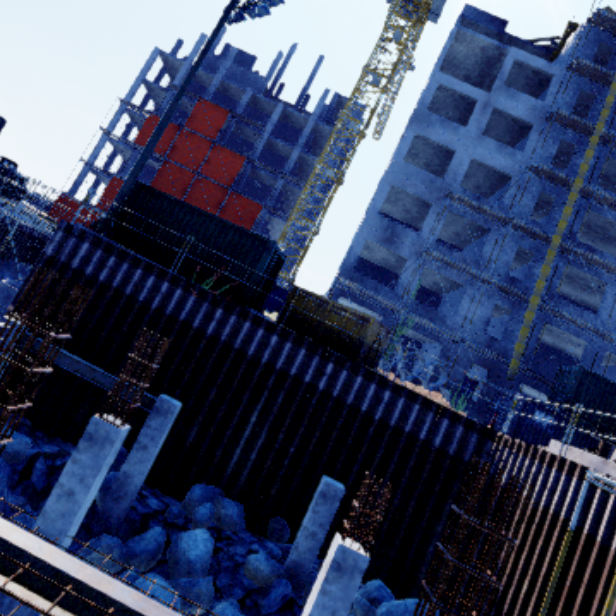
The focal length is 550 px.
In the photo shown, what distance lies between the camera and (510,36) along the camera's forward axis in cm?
4013

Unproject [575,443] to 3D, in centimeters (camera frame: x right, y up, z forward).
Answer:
(1350, -657, 2902)

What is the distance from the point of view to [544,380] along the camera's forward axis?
33.0 metres

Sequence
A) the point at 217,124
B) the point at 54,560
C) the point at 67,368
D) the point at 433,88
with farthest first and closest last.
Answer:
the point at 217,124, the point at 433,88, the point at 67,368, the point at 54,560

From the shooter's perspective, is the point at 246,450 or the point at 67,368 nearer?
the point at 67,368

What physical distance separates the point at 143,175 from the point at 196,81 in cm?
1341

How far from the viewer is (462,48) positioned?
3780cm

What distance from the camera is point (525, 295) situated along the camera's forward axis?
1287 inches

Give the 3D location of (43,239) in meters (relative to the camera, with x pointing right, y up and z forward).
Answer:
(-20.16, 5.46, 41.42)

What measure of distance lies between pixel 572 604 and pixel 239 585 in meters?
7.76

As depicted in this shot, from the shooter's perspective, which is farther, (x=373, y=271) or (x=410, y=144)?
(x=373, y=271)

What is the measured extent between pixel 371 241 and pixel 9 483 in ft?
79.4

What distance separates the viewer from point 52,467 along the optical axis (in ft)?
53.6

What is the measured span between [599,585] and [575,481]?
243cm

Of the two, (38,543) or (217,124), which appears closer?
(38,543)

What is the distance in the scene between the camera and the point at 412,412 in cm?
1800

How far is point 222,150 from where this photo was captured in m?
57.3

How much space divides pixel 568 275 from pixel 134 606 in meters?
38.0

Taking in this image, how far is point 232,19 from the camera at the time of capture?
21023 mm

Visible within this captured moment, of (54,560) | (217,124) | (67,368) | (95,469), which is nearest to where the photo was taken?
(54,560)

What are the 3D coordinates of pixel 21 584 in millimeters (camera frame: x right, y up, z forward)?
(-2771, -2605, 5728)

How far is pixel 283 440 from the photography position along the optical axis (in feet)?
58.9

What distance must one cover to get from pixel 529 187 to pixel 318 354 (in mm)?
23877
